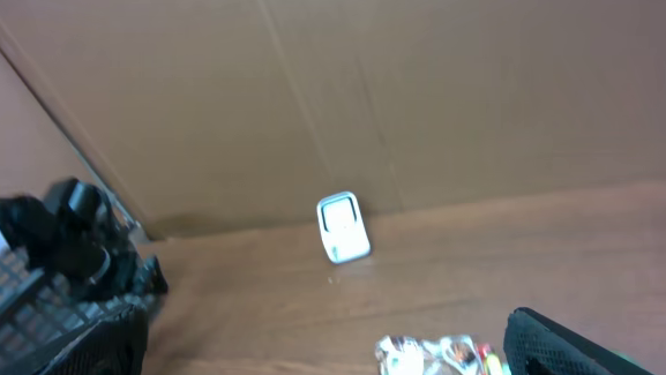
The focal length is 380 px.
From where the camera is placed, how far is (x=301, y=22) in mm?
669

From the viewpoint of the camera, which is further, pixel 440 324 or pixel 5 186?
pixel 5 186

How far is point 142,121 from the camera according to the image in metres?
0.909

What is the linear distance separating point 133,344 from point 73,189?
0.566m

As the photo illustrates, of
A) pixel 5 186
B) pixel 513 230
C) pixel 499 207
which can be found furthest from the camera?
pixel 5 186

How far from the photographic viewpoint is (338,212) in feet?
2.614

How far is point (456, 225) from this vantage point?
75.8cm

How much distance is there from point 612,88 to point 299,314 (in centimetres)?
66.4

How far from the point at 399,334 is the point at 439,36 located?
0.495 metres

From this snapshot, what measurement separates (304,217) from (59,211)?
54.6cm

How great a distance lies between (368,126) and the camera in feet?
2.493

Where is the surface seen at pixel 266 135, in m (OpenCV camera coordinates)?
(-0.150, -0.116, 0.838)

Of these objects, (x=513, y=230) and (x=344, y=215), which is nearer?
(x=513, y=230)

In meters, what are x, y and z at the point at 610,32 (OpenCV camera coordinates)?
(0.420, -0.235, 0.568)

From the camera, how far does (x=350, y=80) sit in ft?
2.333

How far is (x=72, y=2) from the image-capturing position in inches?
29.95

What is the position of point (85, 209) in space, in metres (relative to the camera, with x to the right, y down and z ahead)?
(-0.365, 0.032, 0.544)

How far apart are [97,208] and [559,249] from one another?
0.743m

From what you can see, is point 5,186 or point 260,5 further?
point 5,186

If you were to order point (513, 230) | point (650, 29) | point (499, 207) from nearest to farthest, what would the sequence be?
point (650, 29), point (513, 230), point (499, 207)

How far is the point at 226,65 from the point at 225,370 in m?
0.583

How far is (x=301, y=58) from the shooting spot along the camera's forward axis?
0.709m

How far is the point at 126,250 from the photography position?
604mm
